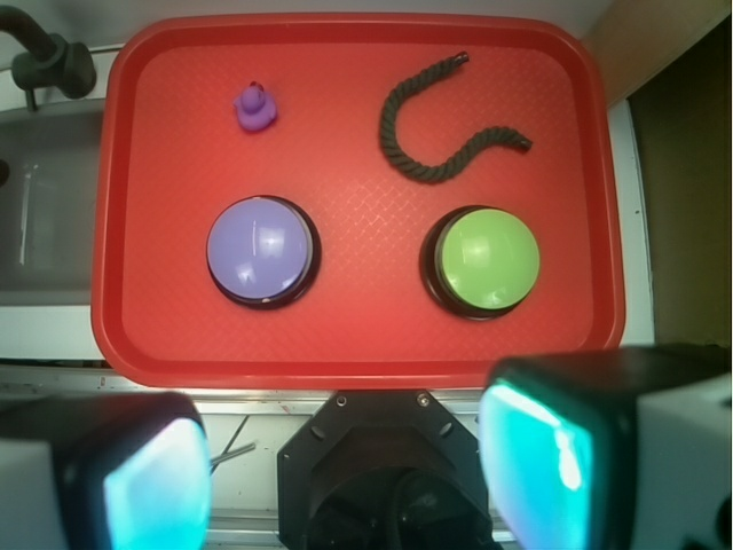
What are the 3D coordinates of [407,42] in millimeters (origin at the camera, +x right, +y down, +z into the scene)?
(51, -206, 318)

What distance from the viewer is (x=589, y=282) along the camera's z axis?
30.0cm

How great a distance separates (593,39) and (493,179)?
15.9cm

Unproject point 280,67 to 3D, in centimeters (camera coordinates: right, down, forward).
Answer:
(-5.8, -18.2, 31.5)

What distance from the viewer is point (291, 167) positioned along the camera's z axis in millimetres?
306

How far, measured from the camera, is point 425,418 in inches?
10.70

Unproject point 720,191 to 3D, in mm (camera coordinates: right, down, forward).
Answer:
(266, -63, 240)

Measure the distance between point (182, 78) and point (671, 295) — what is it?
1.466 ft

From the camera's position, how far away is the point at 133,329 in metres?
0.293

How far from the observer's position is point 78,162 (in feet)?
1.009

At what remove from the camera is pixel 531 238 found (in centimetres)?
27.1

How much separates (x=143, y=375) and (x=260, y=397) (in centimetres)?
9.0

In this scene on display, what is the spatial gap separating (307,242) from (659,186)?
0.298 meters

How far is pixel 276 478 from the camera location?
284mm

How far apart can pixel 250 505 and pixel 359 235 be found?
0.742ft

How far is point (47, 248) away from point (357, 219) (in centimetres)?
26.1

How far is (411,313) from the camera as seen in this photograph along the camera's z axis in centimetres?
29.6

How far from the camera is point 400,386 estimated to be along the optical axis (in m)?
0.280
